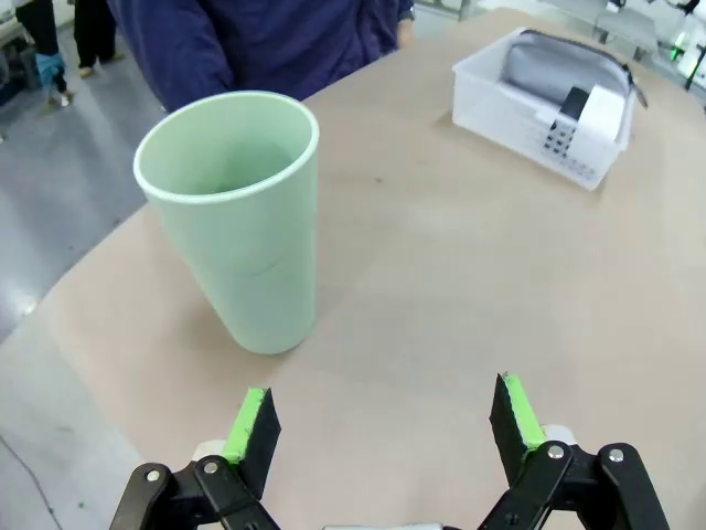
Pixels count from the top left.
Looking at this photo, what's the depth of the grey soft pouch at [557, 72] (centimetres)? Digits only. Answer: 48.4
How far apart, point to point, are pixel [367, 146] and the grey soft pouch at [557, 72] (centimetres)? Digits only. Answer: 32.9
Pixel [158, 129] and pixel [151, 109]: how much farther off is the second one (centimetres)? Digits only. Answer: 181.9
